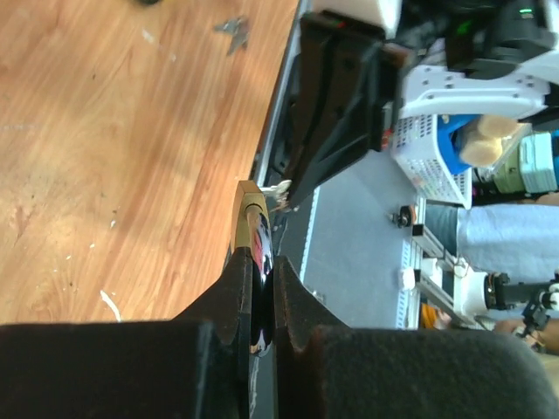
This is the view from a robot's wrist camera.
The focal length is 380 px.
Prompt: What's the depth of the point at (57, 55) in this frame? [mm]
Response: 302 mm

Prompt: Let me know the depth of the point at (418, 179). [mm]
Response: 845 mm

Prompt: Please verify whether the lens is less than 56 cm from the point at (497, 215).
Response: no

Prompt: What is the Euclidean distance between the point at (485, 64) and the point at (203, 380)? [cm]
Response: 34.5 cm

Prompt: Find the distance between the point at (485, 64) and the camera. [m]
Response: 0.305 m

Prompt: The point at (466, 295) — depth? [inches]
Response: 39.7 in

